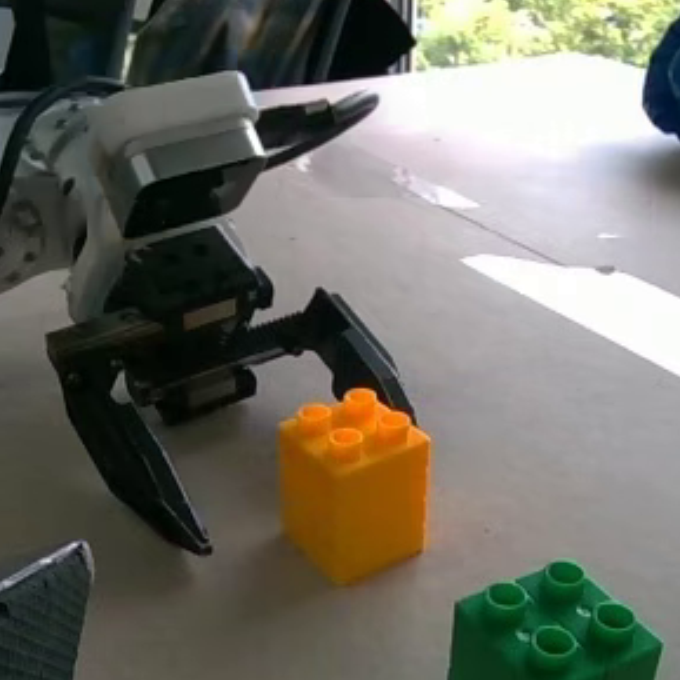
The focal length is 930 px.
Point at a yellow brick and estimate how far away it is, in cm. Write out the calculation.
Location: (354, 457)
Edge pixels: (352, 391), (358, 577)
Size in pixels = sqrt((358 - 352)**2 + (577 - 391)**2) = 186 px
True size ~ 5.2 cm
Distance = focal length * true size / size in pixels = 930 * 5.2 / 186 = 26.0 cm
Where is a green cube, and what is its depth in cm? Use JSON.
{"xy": [551, 657], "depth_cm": 18.1}
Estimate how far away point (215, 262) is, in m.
0.30
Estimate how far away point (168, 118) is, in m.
0.27
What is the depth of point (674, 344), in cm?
38.2
